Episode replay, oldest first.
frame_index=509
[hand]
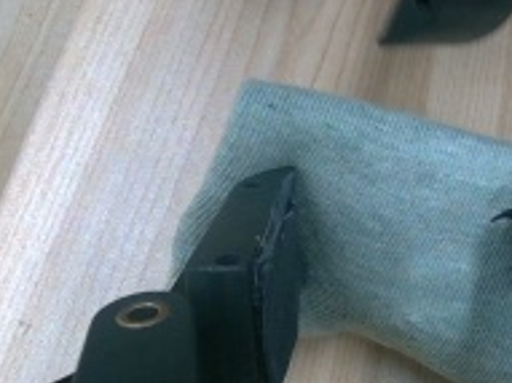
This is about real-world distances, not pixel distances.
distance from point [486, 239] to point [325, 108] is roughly 34 mm
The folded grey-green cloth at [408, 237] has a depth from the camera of 103 mm.
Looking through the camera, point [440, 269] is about 102 mm away.
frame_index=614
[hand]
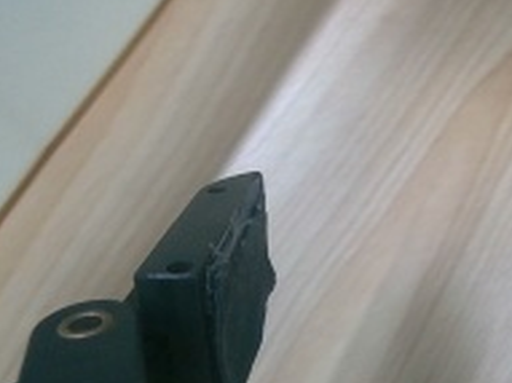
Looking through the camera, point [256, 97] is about 165 mm away.
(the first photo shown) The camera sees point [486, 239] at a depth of 91 mm.
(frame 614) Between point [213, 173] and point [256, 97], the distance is 25 mm.
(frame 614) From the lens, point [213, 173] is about 158 mm away.
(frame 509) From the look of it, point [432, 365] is 104 mm from the camera.
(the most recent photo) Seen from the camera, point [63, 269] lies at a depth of 156 mm.
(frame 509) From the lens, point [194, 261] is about 78 mm away.
